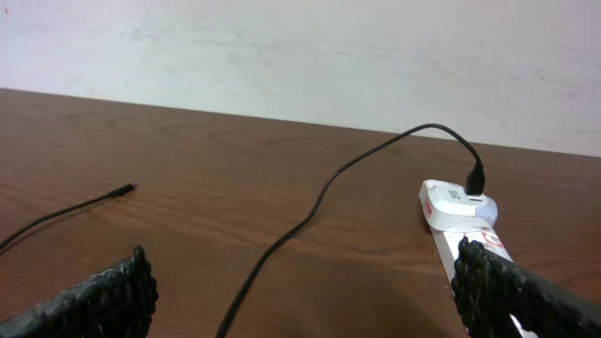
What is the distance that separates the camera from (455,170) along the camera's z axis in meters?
0.49

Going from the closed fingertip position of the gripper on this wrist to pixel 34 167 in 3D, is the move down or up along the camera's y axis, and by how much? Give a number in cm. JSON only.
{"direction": "up", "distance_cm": 3.5}

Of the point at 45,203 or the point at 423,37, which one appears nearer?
the point at 45,203

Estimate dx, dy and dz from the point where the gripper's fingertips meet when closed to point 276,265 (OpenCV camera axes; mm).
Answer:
(-21, 64, 212)

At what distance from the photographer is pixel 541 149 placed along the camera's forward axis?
0.57 metres

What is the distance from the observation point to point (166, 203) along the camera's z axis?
380 mm

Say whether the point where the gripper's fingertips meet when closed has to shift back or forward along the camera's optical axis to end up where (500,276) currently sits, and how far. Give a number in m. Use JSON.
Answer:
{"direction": "back", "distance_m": 0.020}

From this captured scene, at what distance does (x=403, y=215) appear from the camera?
15.13 inches

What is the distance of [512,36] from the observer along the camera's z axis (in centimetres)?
49.6

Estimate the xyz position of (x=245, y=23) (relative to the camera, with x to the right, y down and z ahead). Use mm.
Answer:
(-93, -256, 541)

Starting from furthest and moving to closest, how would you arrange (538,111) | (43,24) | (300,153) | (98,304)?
1. (43,24)
2. (538,111)
3. (300,153)
4. (98,304)

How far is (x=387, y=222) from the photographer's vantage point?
0.37 meters

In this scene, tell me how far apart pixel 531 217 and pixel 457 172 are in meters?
0.12

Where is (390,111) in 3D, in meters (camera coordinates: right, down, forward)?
(0.177, -0.108, 0.584)

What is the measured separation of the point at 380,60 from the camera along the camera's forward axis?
0.54 metres

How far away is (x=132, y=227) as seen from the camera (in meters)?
0.34

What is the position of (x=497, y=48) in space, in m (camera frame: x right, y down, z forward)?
(0.335, -0.200, 0.507)

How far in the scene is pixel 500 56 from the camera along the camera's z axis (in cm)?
51.2

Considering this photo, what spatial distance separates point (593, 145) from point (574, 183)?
155 mm

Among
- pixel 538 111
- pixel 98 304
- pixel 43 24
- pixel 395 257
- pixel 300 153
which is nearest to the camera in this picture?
pixel 98 304

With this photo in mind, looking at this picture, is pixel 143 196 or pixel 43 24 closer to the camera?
pixel 143 196

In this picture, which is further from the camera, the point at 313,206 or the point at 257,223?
the point at 313,206

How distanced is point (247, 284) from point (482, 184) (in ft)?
0.87

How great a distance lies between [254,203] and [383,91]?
0.34 meters

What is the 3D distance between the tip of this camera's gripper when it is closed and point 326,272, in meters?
0.22

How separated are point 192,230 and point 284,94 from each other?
0.34 meters

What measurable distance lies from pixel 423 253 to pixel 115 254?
1.060ft
